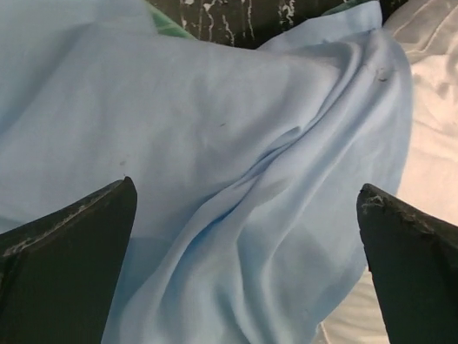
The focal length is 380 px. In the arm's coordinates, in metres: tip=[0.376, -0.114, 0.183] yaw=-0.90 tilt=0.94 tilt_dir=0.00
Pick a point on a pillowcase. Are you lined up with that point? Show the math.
Pillowcase: at (174, 126)
Where the gripper would land if lowered straight down: (148, 149)
Offset right in the image: about 0.016 m
Offset up in the image: about 0.012 m
Image right, in the arm's axes = (cos(yaw), sin(yaw)) = (cos(-0.90), sin(-0.90)) = (0.622, -0.783)
Image up, in the arm's axes = (-sin(yaw), cos(yaw)) = (0.783, 0.622)
Move = offset right * image right + offset up * image up = 0.016 * (0.622, -0.783) + 0.012 * (0.783, 0.622) = (0.019, -0.005) m
Target = tip + move = (0.376, -0.114) + (0.019, -0.005) = (0.395, -0.119) m
Length of the move = sqrt(0.019^2 + (-0.005)^2) = 0.01965 m
Lined up (within 0.02 m)? 0.01965 < 0.02, so yes
